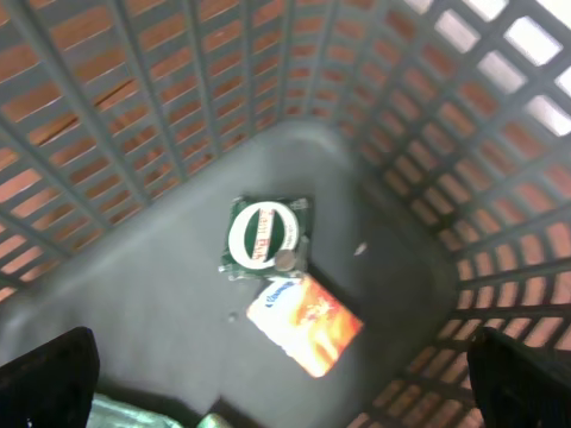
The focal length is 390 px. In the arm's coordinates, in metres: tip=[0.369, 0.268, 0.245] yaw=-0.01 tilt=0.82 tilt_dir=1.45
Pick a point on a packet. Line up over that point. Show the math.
Packet: at (296, 313)
Spot straight below the gripper: (245, 356)
Gap right in the picture: about 0.036 m
Gap up in the picture: about 0.031 m
Picture right, in the arm's axes = (cos(yaw), sin(yaw)) = (cos(-0.01), sin(-0.01)) = (1.000, -0.010)
Picture up, in the arm's axes = (-sin(yaw), cos(yaw)) = (0.010, 1.000)
Move = gap right * picture right + gap up * picture up = 0.036 * (1.000, -0.010) + 0.031 * (0.010, 1.000) = (0.036, 0.031) m
New position = tip + move = (0.369, 0.268) + (0.036, 0.031) = (0.405, 0.299) m
Distance to move = sqrt(0.036^2 + 0.031^2) = 0.048 m
Lined up already (within 0.02 m)? 0.048 >= 0.02, so no
